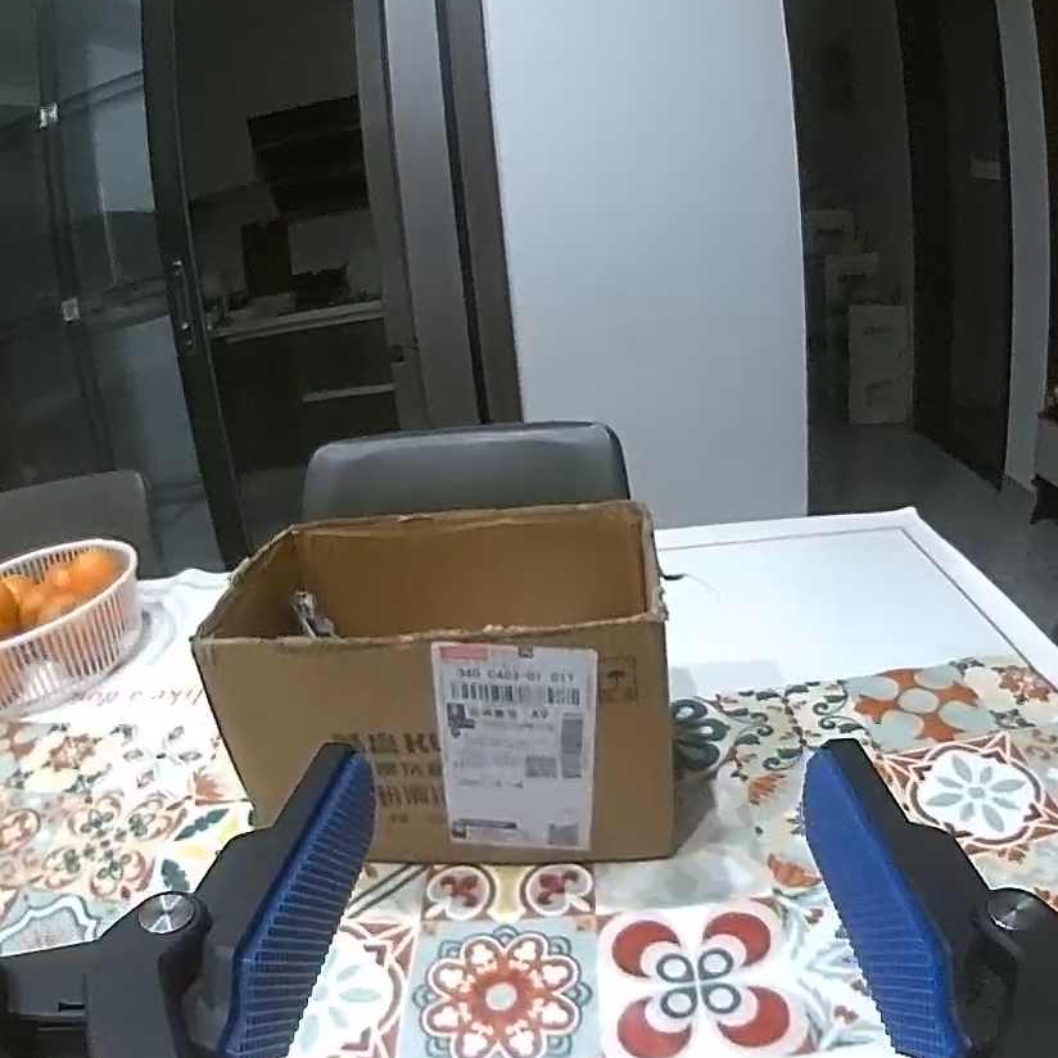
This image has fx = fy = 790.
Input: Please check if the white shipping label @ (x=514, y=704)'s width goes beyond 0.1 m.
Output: no
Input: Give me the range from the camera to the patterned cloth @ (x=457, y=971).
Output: ~0.334 m
